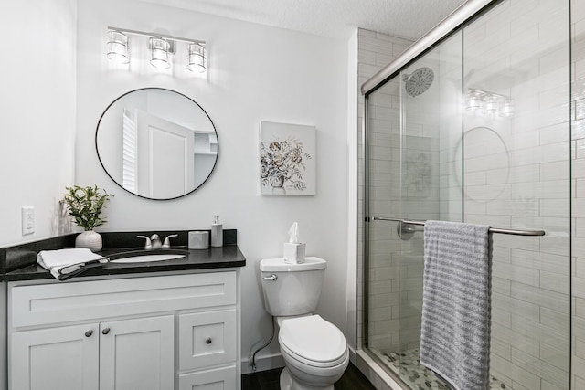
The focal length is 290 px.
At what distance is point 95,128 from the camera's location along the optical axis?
5.82ft

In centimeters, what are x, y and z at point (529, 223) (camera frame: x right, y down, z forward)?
(85, 10, 104)

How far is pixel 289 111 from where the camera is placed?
6.95 feet

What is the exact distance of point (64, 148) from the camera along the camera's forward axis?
5.30 feet

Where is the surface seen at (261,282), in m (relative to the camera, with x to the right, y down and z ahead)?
(-0.21, 0.59, 1.96)

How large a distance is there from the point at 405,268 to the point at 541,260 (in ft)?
2.27

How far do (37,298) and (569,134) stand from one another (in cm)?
207

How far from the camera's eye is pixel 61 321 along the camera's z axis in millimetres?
1224

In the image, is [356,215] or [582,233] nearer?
[582,233]

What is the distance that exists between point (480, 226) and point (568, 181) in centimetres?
29

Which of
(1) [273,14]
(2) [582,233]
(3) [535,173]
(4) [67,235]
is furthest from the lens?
(1) [273,14]

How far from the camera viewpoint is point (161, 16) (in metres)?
1.88

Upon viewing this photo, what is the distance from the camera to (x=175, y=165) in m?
1.90

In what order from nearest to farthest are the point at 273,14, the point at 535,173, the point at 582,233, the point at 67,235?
the point at 535,173 → the point at 582,233 → the point at 67,235 → the point at 273,14

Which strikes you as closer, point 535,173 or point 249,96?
point 535,173

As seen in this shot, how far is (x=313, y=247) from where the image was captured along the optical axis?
2.15m

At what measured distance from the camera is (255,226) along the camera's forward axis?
2.03 m

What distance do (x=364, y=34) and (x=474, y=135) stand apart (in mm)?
1272

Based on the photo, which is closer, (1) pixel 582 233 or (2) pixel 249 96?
(1) pixel 582 233

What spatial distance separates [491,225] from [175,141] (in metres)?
1.79

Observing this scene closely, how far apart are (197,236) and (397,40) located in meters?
2.05

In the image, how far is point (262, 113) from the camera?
2.06 meters

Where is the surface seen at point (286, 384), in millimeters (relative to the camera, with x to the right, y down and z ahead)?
(-36, 1139, 1743)
